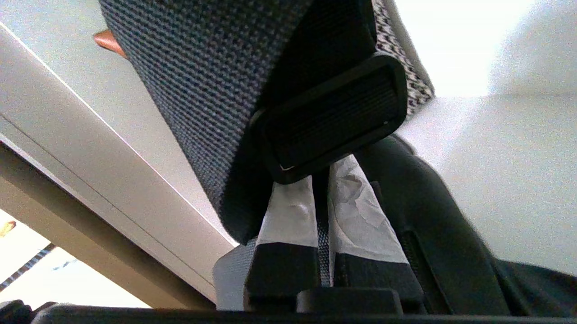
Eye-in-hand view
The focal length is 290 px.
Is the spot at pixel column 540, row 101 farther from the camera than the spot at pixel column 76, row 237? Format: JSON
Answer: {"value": false}
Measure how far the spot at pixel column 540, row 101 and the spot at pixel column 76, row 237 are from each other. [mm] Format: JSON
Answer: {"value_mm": 778}
